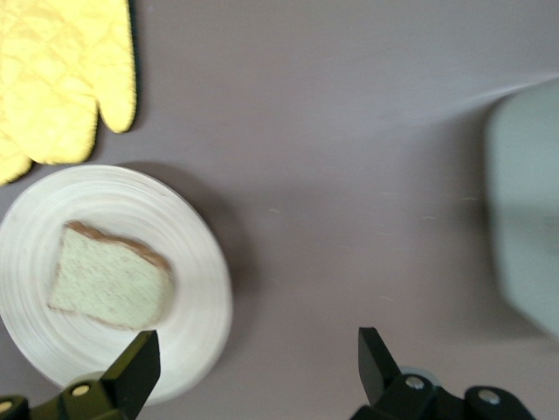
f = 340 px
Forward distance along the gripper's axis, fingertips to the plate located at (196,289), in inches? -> 8.8 in
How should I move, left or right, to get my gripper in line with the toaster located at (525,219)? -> right
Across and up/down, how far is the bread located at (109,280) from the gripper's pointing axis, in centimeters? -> 19.0 cm to the left, then 4.9 cm down
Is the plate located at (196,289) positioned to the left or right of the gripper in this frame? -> left
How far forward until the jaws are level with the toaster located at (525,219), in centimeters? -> 16.5 cm
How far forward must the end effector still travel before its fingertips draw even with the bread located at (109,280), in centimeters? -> 23.1 cm
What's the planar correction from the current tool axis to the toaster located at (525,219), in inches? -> 9.8 in to the right, then 1.3 in up
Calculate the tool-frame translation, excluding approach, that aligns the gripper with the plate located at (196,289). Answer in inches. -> 3.4 in to the left, then 2.2 in down
